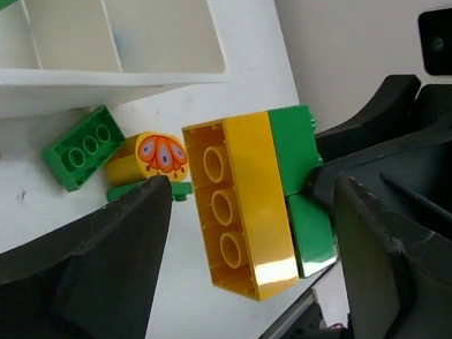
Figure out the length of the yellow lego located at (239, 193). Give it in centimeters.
Looks like 6.4 cm.
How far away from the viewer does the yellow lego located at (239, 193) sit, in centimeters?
Roughly 15.3 cm.
